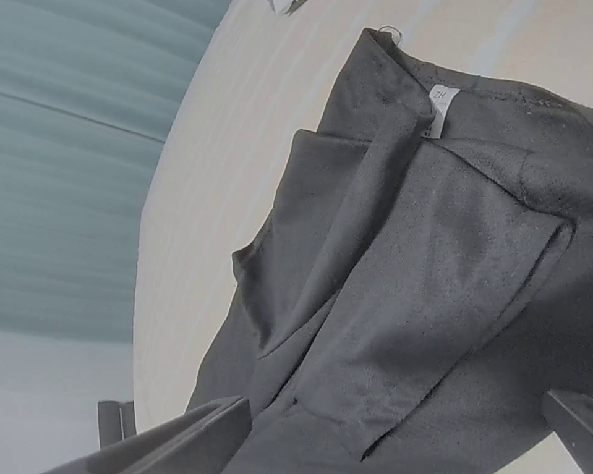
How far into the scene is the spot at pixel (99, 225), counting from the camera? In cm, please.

roughly 182 centimeters

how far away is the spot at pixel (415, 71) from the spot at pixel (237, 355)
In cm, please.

roughly 25 centimeters

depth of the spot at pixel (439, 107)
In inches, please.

roughly 6 inches

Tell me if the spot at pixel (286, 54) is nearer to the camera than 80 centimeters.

yes

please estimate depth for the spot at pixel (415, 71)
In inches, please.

roughly 6 inches

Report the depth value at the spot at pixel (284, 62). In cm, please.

roughly 35 centimeters

